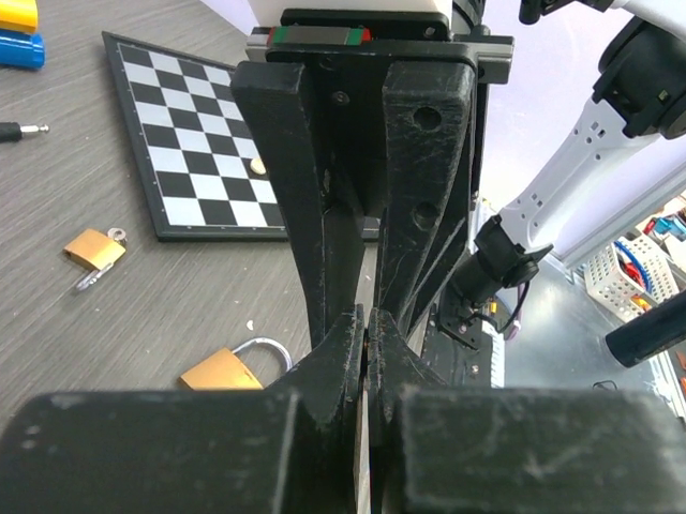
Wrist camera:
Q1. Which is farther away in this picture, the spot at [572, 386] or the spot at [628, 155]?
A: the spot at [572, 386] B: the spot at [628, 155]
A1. A

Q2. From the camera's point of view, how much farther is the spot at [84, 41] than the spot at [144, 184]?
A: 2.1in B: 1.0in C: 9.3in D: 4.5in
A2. D

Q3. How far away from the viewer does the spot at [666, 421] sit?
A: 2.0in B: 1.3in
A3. B

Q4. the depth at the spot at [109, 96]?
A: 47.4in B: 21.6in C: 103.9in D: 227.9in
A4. B

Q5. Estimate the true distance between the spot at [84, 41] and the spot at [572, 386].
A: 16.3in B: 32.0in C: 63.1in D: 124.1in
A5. B

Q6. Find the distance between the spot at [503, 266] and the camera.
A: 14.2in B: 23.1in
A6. B

